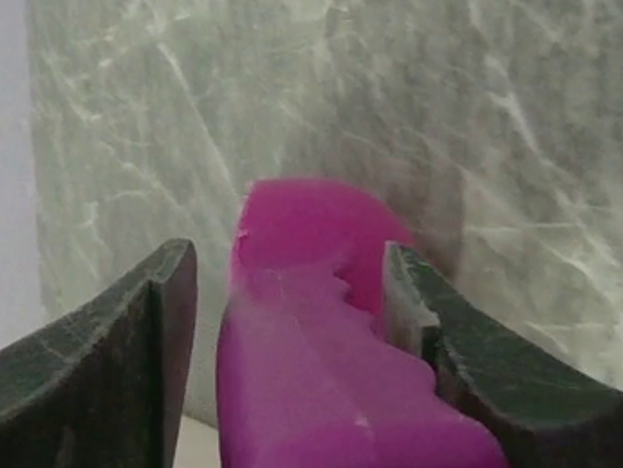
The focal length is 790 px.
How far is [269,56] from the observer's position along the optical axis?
27.5cm

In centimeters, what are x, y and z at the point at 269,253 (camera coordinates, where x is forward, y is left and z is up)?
(16.9, 0.9, -0.4)

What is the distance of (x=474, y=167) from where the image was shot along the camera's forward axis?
0.196 m

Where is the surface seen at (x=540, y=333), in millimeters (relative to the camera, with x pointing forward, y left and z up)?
(186, -54, -23)

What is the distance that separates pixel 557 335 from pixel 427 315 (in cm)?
8.8

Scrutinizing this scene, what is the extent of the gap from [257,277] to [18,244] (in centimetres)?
50.0

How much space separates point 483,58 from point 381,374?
0.119 m

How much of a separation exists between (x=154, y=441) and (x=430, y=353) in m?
0.039

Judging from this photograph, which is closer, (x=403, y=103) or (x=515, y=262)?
(x=515, y=262)

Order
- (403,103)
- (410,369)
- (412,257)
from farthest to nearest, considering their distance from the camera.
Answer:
(403,103)
(412,257)
(410,369)

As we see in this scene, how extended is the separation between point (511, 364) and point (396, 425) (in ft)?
0.073

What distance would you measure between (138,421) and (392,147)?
14.1 cm

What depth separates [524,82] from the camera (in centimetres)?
17.8

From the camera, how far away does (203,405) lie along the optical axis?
0.360 metres

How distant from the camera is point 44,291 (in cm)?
61.9

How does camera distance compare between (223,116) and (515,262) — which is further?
(223,116)

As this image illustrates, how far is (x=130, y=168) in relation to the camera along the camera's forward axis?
1.354 ft

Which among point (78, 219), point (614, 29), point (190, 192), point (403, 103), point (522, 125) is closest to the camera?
point (614, 29)

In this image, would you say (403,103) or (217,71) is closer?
(403,103)

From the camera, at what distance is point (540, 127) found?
176mm

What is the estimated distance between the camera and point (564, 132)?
0.171 meters

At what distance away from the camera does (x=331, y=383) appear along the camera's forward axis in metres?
0.088

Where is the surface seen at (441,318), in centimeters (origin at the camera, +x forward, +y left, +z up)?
(10.4, -1.7, -1.1)
